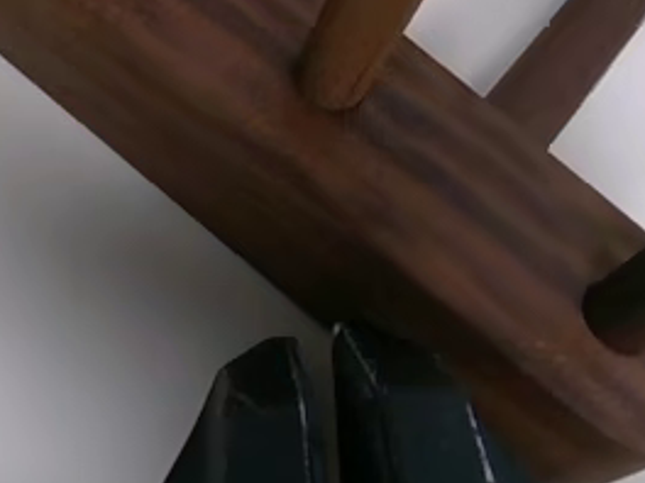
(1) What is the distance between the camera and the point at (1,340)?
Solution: Estimated at 0.098 metres.
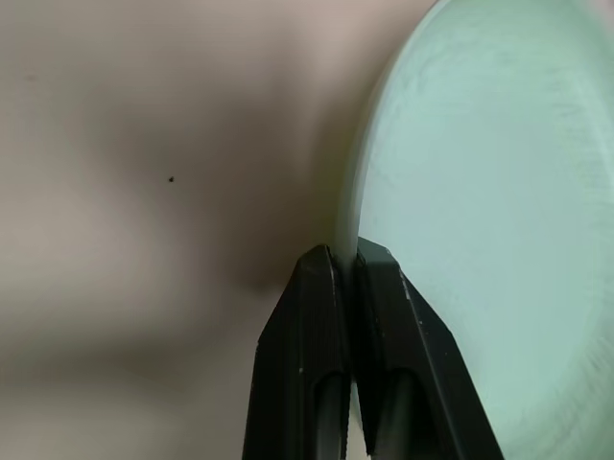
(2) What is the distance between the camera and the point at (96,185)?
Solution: Estimated at 0.085 metres.
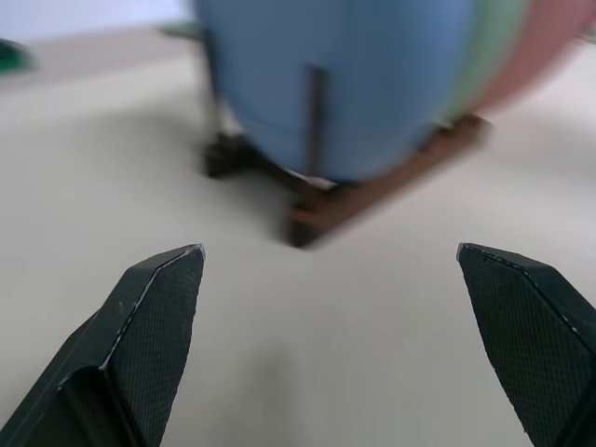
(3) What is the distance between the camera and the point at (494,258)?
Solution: Estimated at 0.085 metres.
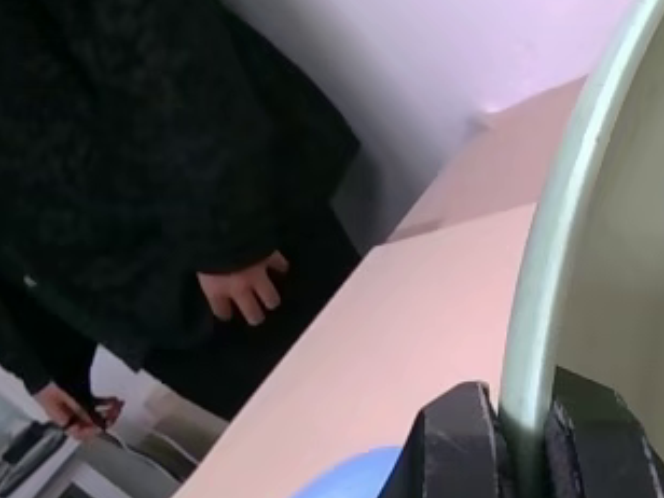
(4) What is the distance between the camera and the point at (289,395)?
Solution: Estimated at 0.743 metres.
